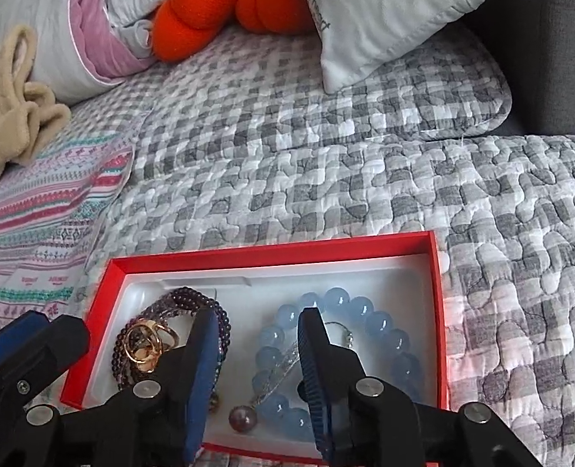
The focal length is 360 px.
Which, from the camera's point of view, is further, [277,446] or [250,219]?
[250,219]

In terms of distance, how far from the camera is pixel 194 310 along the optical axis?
0.598 ft

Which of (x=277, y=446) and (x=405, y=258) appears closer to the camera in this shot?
(x=277, y=446)

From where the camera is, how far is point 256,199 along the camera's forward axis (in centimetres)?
27.8

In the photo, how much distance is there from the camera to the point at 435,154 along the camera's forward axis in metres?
0.25

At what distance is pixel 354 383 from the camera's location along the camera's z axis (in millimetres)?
83

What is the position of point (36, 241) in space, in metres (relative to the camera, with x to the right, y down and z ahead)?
(-0.377, 0.013, 0.449)

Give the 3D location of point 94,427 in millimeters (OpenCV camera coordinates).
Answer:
(-43, 44, 64)

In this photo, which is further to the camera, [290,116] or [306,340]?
[290,116]

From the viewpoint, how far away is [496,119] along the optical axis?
0.28 metres

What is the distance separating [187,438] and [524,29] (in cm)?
35.0

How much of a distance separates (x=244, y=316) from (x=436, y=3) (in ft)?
0.95

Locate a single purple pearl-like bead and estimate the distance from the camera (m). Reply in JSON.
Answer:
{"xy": [241, 417], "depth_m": 0.135}

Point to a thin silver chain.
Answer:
(280, 369)

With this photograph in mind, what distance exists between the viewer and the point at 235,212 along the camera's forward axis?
27.6 centimetres

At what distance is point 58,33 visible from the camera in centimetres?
61.5

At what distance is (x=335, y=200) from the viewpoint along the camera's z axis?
0.830ft

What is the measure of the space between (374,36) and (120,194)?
31.1cm
